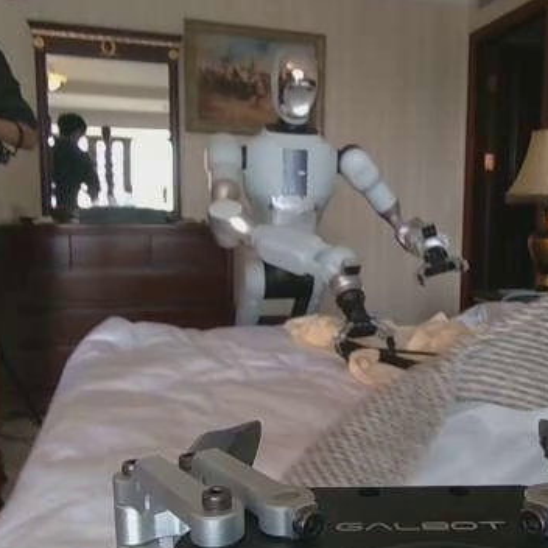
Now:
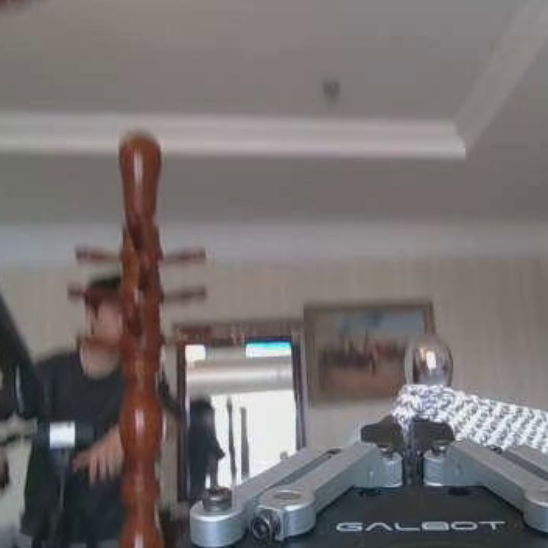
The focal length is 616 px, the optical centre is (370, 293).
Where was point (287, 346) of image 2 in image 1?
[164, 67]
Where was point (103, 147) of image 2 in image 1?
out of view
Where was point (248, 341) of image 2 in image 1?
[119, 53]
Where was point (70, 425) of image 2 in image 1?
out of view
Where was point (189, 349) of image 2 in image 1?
[51, 60]
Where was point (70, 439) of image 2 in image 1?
out of view
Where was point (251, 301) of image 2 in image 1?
[123, 6]
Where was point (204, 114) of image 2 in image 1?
out of view
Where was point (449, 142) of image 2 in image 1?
out of view
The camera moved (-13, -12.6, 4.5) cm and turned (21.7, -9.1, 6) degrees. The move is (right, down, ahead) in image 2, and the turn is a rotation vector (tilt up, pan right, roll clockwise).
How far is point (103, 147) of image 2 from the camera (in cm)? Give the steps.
Match in image 1: out of view, so can't triangulate
Depth ≈ 273.8 cm
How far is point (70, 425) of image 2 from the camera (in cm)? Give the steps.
Match in image 1: out of view, so can't triangulate
Depth ≈ 187.5 cm
